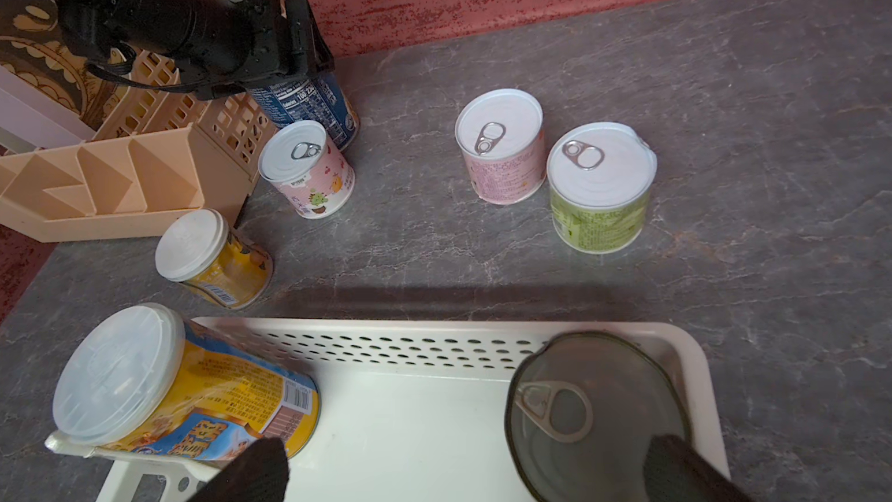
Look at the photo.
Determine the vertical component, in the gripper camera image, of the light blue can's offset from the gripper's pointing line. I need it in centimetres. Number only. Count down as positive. -2.8
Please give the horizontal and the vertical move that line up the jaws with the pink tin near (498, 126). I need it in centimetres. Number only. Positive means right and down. +3.1, -2.0
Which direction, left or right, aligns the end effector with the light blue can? left
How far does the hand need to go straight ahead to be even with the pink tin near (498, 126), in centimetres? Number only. 27.5
